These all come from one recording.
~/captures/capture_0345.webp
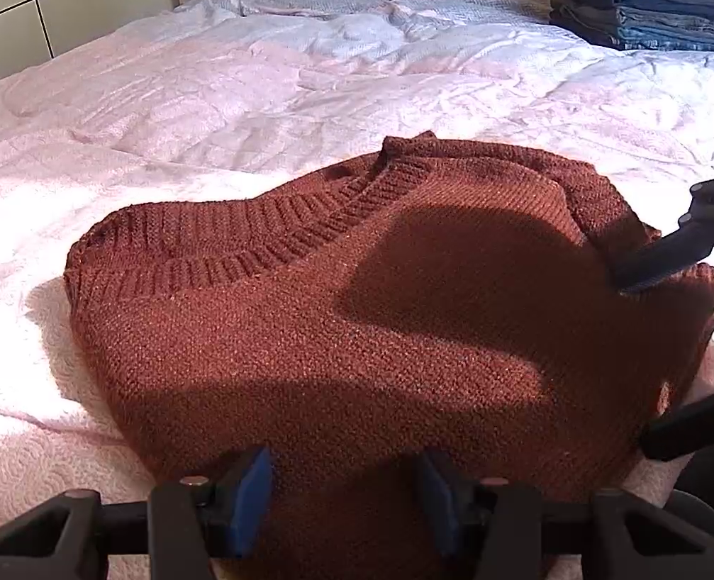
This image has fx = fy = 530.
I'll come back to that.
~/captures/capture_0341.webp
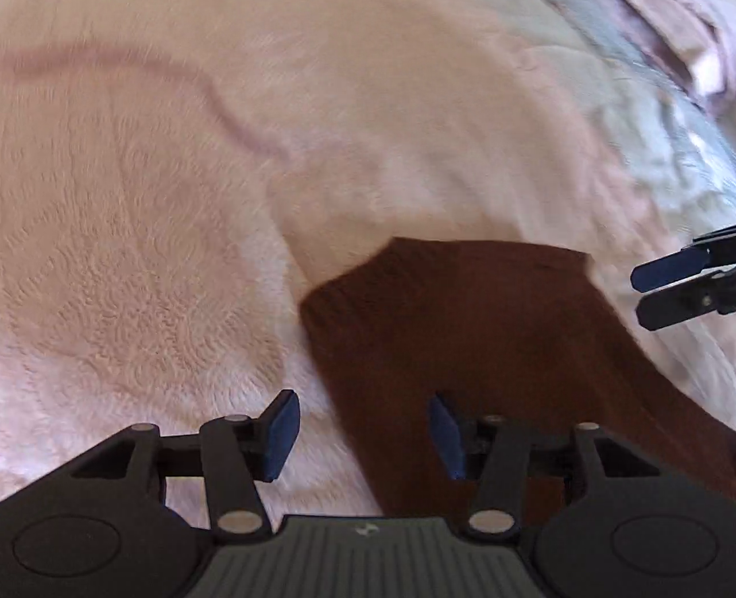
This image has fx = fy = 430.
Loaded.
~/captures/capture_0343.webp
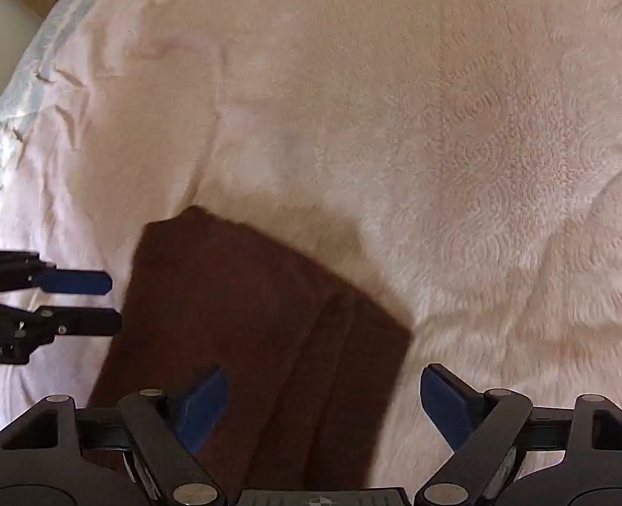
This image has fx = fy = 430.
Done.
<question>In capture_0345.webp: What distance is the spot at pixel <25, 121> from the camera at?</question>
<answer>69.8 cm.</answer>
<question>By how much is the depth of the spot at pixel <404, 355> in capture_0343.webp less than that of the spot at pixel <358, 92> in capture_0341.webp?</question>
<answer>6.5 cm.</answer>
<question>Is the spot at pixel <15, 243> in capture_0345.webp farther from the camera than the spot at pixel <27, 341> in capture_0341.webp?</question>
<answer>Yep.</answer>
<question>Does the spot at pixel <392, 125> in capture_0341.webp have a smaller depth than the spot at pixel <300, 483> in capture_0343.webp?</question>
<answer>Nope.</answer>
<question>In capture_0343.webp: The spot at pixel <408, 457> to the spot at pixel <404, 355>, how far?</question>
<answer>5.2 cm.</answer>
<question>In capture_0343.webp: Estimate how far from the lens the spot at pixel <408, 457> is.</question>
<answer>18.3 cm.</answer>
